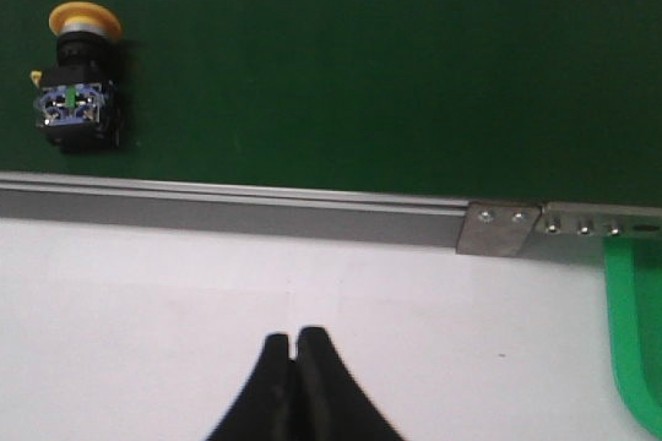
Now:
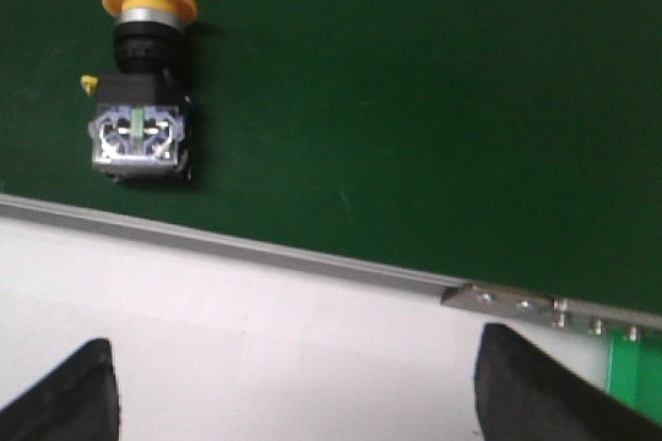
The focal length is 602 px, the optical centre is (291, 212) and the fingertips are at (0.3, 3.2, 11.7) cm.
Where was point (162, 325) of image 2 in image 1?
[218, 293]
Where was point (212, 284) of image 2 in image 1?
[257, 257]
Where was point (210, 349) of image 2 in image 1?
[260, 309]
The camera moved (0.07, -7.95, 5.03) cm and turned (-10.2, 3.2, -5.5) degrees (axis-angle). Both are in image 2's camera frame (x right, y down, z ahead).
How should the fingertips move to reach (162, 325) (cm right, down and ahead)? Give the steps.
Match in image 1: (218, 293)
Lens distortion: small
Corrected for the turn = (218, 293) rotated by (10.2, -3.2, 5.5) degrees = (182, 177)
Parallax in y = 177 - 325 = -148 px
Pixels from centre = 177 - 212 = -35 px
Depth = (focal length * move down - pixels from centre * move ahead) / parallax = (602 * (-7.95) - (-35) * 5.03) / (-148) = (-4785.9 - (-176.05)) / (-148) = -4609.85 / (-148) = 31.1 cm
Right of the camera = (x - centre x) * depth / focal length = (162 - 291) * 31.1 / 602 = -6.7 cm
Down from the camera = (y - centre y) * depth / focal length = (325 - 212) * 31.1 / 602 = 5.8 cm
Offset = (right, down, depth) - fingertips = (-6.7, 5.8, 31.1) - (0.3, 3.2, 11.7) = (-7.0, 2.6, 19.4) cm
Between the fingers? no
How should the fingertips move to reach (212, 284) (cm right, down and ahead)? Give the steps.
Match in image 1: (257, 257)
Lens distortion: small
Corrected for the turn = (257, 257) rotated by (10.2, -3.2, 5.5) degrees = (224, 144)
Parallax in y = 144 - 284 = -140 px
Pixels from centre = 144 - 212 = -68 px
Depth = (focal length * move down - pixels from centre * move ahead) / parallax = (602 * (-7.95) - (-68) * 5.03) / (-140) = (-4785.9 - (-342.04)) / (-140) = -4443.86 / (-140) = 31.7 cm
Right of the camera = (x - centre x) * depth / focal length = (212 - 291) * 31.7 / 602 = -4.2 cm
Down from the camera = (y - centre y) * depth / focal length = (284 - 212) * 31.7 / 602 = 3.8 cm
Offset = (right, down, depth) - fingertips = (-4.2, 3.8, 31.7) - (0.3, 3.2, 11.7) = (-4.5, 0.6, 20.0) cm
Between the fingers? no
